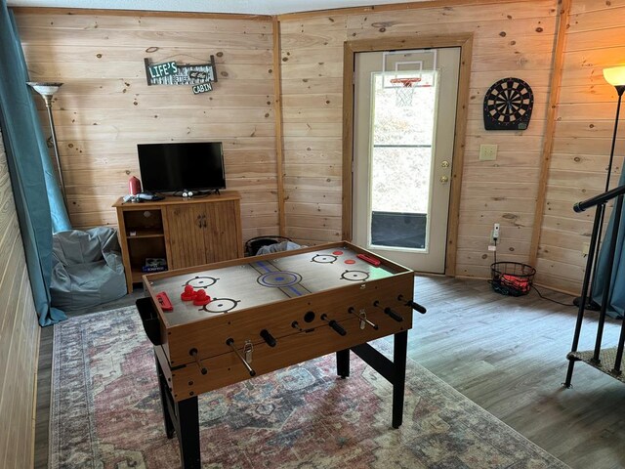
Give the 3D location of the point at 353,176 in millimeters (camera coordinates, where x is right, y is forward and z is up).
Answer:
(385, 4070, 552)

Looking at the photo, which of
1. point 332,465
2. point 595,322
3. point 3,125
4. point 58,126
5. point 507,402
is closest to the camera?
point 332,465

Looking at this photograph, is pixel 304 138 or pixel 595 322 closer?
pixel 595 322

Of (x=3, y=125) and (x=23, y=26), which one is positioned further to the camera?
(x=23, y=26)

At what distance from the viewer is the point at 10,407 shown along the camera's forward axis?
5.44ft

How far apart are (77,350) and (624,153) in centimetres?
407

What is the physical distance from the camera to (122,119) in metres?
3.86

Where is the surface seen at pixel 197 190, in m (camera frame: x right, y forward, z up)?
(-1.06, 3.94, 0.41)

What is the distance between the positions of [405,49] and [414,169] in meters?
1.02

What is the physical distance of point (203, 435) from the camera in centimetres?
204

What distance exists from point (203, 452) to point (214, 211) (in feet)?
7.32

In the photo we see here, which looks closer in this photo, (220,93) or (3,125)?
(3,125)

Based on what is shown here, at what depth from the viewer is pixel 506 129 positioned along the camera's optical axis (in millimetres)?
3584

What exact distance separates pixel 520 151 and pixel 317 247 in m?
2.28

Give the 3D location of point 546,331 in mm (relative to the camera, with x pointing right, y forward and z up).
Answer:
(1628, 2980, -676)

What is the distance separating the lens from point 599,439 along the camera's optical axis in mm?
1979

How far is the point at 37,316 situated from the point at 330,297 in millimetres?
2482

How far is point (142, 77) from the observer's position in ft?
12.6

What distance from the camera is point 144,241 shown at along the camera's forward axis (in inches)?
159

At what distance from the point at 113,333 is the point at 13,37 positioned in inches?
89.0

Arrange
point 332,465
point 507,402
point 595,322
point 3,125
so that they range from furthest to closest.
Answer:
point 595,322
point 3,125
point 507,402
point 332,465

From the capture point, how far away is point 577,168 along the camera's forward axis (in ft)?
11.1

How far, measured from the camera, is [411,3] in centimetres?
354
